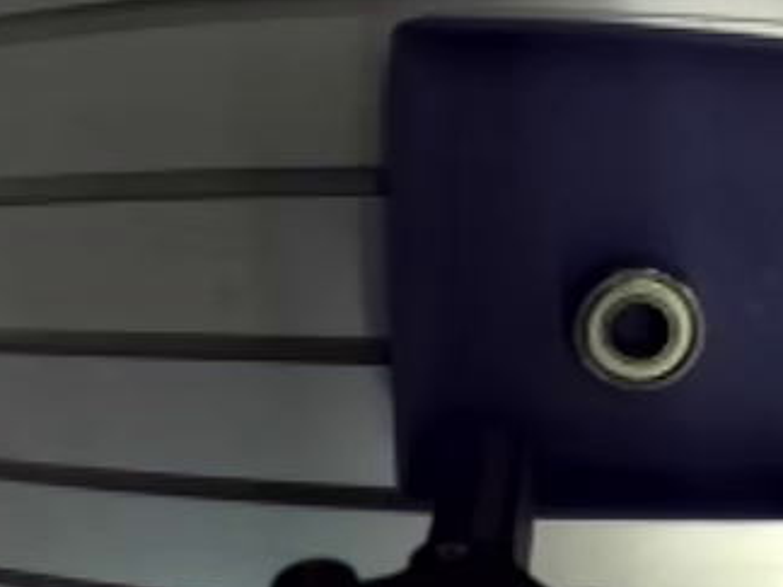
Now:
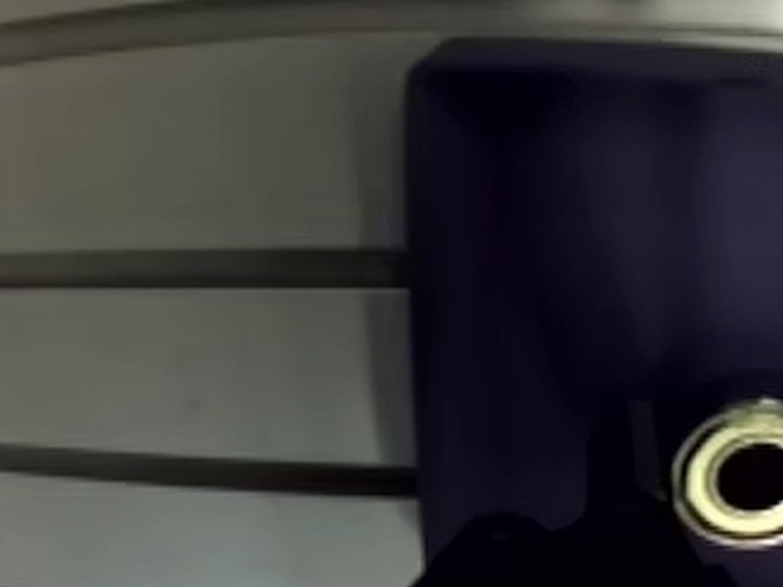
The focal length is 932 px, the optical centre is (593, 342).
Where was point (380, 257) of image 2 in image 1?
[365, 174]
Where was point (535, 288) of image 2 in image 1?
[476, 192]
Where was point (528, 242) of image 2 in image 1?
[471, 159]
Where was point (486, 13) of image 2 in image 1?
[445, 1]
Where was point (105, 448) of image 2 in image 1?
[150, 330]
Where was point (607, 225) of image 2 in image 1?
[526, 146]
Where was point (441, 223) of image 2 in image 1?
[409, 134]
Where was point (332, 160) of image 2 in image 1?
[335, 103]
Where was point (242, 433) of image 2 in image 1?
[259, 313]
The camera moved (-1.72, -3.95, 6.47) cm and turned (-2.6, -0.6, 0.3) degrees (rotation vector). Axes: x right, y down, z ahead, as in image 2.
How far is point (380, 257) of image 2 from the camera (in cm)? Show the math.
Match in image 1: (365, 174)
Lens distortion: too large to triangulate
Depth ≈ 17.7 cm
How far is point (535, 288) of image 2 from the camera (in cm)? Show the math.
Match in image 1: (476, 192)
Lens distortion: small
Without the rotation = (476, 192) rotated by (2.6, 0.6, -0.3) degrees = (484, 149)
Disparity in y = 149 − 288 = -139 px
Pixels from centre = 149 − 342 = -193 px
Depth = (focal length × move down − pixels from centre × move ahead) ÷ disparity = (932 × (-3.95) − (-193) × 6.47) ÷ (-139) = (-3681.4 − (-1248.71)) ÷ (-139) = -2432.69 ÷ (-139) = 17.5 cm
